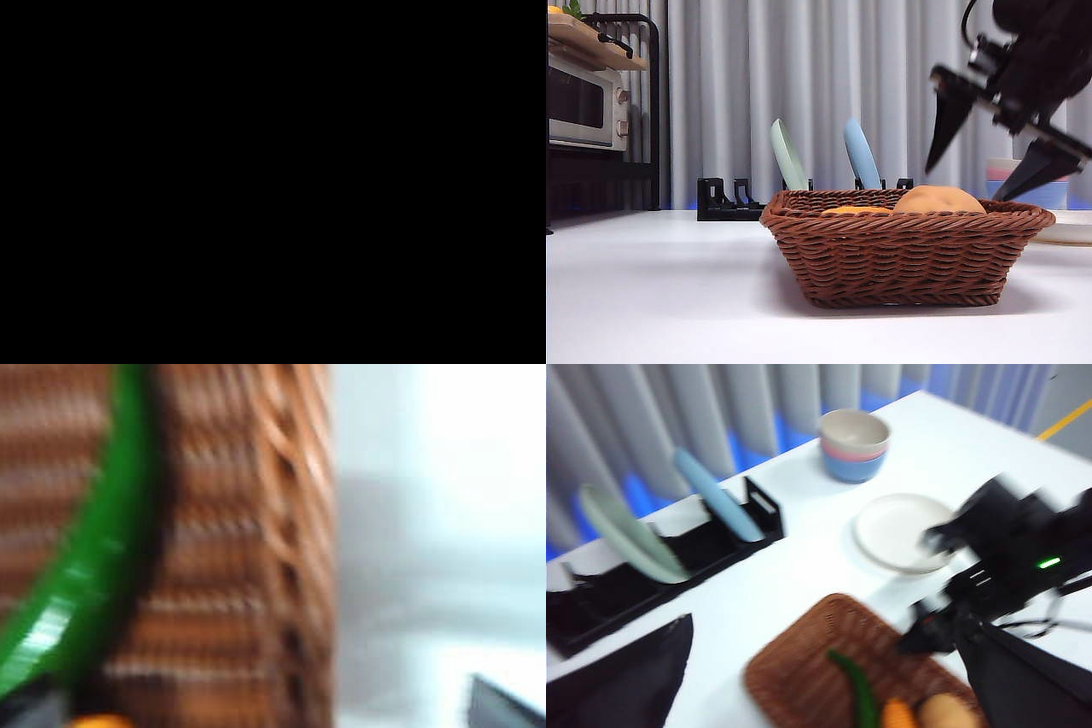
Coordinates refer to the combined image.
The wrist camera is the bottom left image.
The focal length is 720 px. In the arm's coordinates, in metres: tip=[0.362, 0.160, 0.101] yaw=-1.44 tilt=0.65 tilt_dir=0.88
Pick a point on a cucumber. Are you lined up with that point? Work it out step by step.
Cucumber: at (83, 572)
Where the gripper would land if lowered straight down: (285, 687)
Offset right in the image ≈ -0.070 m
Offset up in the image ≈ 0.024 m
Image right, in the arm's axes = (cos(yaw), sin(yaw)) = (cos(-1.44), sin(-1.44)) = (0.130, -0.991)
Image up, in the arm's axes = (-sin(yaw), cos(yaw)) = (0.991, 0.130)
Move = offset right × image right + offset up × image up = -0.070 × (0.130, -0.991) + 0.024 × (0.991, 0.130) = (0.015, 0.072) m
Target = tip + move = (0.362, 0.160) + (0.015, 0.072) = (0.377, 0.232) m
Distance to move = √(0.015² + 0.072²) = 0.074 m
Lined up (within 0.02 m)? 0.074 ≥ 0.02, so no
